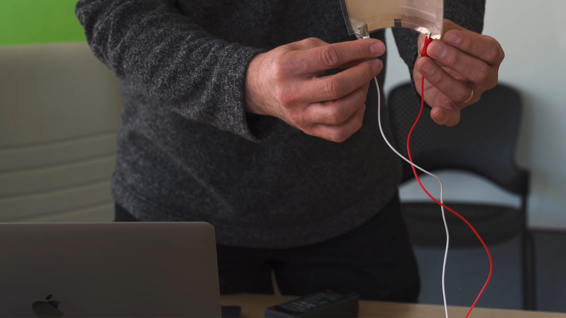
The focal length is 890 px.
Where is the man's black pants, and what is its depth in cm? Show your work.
Location: (327, 261)
Edges: (117, 221), (415, 261)
Span in pixels = √((415 − 117)² + (261 − 221)²) = 301 px
Real span ≈ 40.9 cm
Distance from the camera = focal length × real span / span in pixels = 890 × 40.9 / 301 = 120.9 cm
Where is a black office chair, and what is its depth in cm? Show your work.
Location: (471, 156)
Edges: (413, 84), (527, 308)
Span in pixels = √((527 − 413)² + (308 − 84)²) = 251 px
Real span ≈ 69.6 cm
Distance from the camera = focal length × real span / span in pixels = 890 × 69.6 / 251 = 246.8 cm
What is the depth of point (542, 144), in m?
2.653
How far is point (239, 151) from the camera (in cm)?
116.3
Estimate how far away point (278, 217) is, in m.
1.171
